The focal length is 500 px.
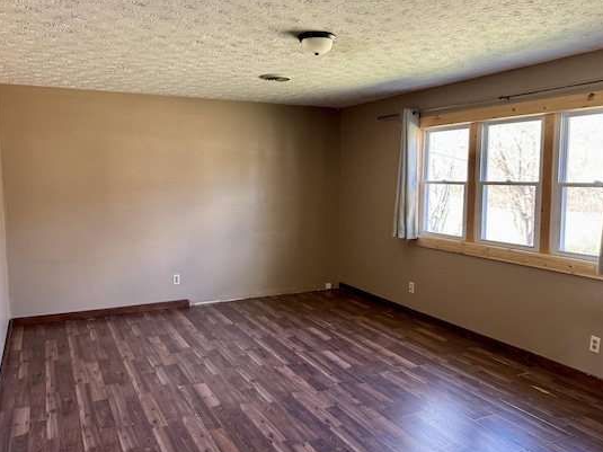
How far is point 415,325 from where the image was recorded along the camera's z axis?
498 cm

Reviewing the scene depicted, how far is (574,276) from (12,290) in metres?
5.01

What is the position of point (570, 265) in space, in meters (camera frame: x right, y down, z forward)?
(1.99, 0.29, 3.64)

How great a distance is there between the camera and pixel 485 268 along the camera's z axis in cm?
441

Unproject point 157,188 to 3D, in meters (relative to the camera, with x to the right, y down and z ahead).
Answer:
(-1.58, -0.41, 5.44)

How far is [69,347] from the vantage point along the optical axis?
4.29 meters

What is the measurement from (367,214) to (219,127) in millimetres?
2020

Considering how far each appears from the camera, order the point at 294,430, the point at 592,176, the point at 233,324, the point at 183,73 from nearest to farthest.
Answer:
the point at 294,430 → the point at 592,176 → the point at 183,73 → the point at 233,324

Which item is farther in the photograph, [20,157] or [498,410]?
[20,157]

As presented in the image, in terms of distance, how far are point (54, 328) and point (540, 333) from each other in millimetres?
4401

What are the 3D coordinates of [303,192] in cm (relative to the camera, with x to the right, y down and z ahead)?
(3, -43, 630)

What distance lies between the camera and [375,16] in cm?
272

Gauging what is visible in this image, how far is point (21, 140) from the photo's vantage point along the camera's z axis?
481cm

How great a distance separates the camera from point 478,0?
2471 millimetres

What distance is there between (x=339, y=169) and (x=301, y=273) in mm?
1434

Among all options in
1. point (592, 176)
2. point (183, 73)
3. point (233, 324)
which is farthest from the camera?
point (233, 324)

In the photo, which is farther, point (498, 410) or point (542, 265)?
point (542, 265)

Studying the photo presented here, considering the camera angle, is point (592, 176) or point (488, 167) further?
point (488, 167)

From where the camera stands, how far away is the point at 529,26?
2.88m

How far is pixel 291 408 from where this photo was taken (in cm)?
318

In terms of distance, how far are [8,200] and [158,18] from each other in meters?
3.03

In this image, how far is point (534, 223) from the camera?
3.98 metres

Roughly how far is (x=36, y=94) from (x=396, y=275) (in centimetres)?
413
